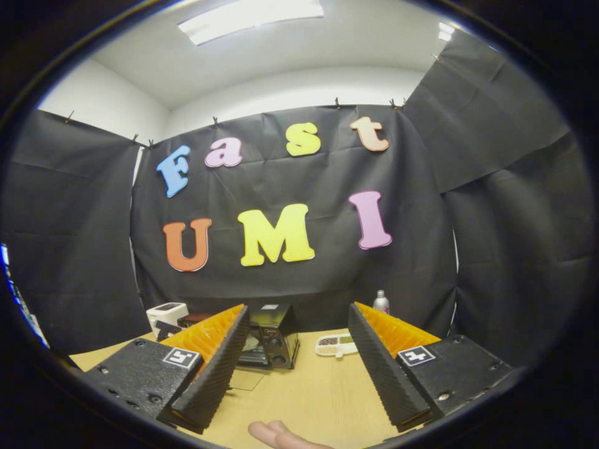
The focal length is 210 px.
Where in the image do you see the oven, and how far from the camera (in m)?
(274,339), 0.440 m

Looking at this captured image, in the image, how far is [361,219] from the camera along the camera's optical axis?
868 mm

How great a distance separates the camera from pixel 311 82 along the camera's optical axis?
1.41 metres

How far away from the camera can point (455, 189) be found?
0.72 meters

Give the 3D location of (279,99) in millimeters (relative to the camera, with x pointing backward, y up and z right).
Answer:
(-1331, 1167, -158)

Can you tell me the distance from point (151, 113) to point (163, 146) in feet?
3.75

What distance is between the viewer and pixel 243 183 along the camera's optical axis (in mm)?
955

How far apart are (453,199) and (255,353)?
3.599 feet

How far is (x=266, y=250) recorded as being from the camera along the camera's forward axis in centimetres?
89.6

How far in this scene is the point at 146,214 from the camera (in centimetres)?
93.4

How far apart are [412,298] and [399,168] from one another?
0.73 metres

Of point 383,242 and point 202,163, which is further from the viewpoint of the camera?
point 202,163

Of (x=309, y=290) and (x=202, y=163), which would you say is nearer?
(x=309, y=290)

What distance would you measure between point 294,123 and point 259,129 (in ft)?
0.68

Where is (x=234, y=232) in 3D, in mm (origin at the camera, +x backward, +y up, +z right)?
(-918, -42, -308)

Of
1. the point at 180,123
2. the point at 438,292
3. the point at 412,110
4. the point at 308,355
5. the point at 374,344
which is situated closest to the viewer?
the point at 374,344

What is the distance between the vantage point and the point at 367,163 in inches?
36.29

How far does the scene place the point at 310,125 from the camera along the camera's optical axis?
1003mm
